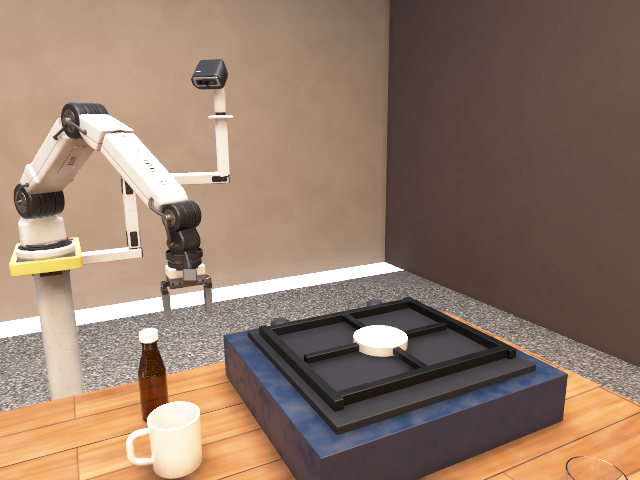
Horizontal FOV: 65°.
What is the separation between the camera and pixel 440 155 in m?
4.050

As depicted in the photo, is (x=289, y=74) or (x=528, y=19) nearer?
(x=528, y=19)

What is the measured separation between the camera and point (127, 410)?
1.005m

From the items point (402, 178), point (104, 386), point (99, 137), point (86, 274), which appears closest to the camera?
point (99, 137)

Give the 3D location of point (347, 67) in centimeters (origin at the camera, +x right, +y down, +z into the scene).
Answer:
(24.0, -150.7, 435.5)

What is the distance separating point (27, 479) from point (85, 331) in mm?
2773

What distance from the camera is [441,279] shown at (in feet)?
13.816

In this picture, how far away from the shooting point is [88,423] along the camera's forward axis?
3.157 ft

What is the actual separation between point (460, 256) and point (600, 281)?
46.17 inches

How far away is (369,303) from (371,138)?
3.542 meters

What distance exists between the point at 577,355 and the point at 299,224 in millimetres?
2415

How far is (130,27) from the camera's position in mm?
3527

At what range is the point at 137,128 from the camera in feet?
12.066

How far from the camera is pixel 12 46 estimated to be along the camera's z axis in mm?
3238

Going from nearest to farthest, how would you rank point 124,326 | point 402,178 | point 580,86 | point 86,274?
point 580,86 < point 124,326 < point 86,274 < point 402,178

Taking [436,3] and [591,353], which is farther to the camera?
[436,3]

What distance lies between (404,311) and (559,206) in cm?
234.3

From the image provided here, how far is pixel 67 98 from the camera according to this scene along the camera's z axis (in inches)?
135.29

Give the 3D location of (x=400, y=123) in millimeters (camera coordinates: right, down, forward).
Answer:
(723, -1046, 4475)

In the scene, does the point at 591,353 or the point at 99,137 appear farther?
the point at 591,353

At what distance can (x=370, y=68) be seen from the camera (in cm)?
446.0

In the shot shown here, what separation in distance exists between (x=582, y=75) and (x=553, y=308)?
1.444 metres

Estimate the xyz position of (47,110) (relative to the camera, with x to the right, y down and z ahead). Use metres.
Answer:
(-1.856, -0.882, 3.397)
